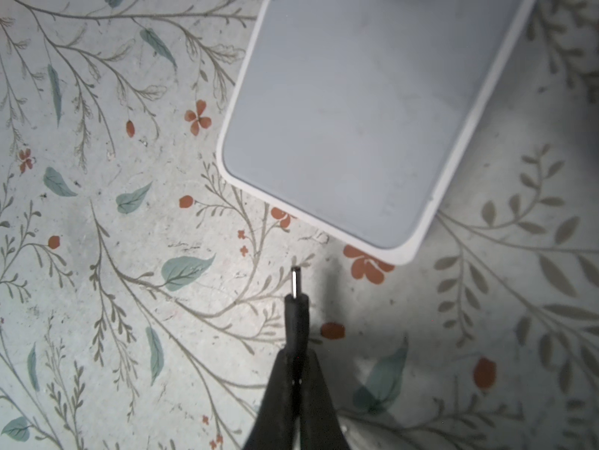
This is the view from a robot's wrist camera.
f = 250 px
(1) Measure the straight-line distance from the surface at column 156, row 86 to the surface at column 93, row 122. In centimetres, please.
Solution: Around 5 centimetres.
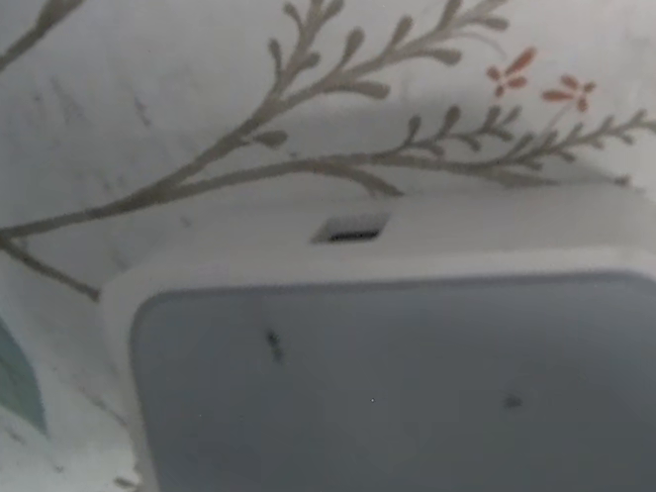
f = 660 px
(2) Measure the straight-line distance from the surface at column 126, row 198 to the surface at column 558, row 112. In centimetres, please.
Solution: Around 6 centimetres.
